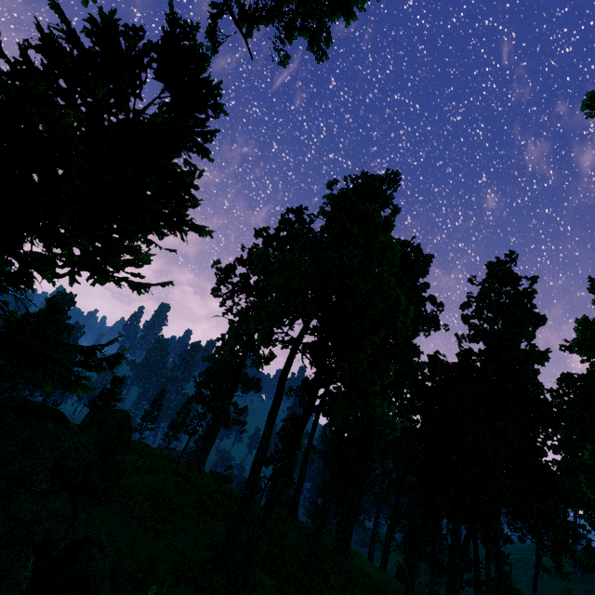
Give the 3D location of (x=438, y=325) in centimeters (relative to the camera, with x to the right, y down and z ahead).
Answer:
(1876, 378, 3962)

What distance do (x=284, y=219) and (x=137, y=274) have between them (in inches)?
1199

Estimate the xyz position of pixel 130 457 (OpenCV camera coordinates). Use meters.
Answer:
(-14.16, 13.61, 25.25)

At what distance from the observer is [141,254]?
19.6 feet

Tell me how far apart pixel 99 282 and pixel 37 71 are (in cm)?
550

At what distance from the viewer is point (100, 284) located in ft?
31.9

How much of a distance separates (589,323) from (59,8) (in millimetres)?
23744

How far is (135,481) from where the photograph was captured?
19.4 m

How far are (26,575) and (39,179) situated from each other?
6.79m

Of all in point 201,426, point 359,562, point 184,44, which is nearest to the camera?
point 184,44

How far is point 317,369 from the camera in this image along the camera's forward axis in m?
15.1

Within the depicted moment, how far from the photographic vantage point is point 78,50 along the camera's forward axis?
667 cm

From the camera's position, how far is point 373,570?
103 ft

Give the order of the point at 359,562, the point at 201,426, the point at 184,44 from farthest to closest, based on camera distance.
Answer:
1. the point at 201,426
2. the point at 359,562
3. the point at 184,44

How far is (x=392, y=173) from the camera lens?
2645 cm

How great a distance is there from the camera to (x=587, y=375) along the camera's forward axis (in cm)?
2062

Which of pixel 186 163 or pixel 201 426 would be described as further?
pixel 201 426

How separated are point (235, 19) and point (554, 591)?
427 ft

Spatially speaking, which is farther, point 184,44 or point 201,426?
point 201,426

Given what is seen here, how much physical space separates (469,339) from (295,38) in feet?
127

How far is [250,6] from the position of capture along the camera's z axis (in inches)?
952

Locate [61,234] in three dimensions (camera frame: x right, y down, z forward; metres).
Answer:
(-4.07, -1.08, 5.14)

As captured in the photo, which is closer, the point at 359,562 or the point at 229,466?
the point at 359,562
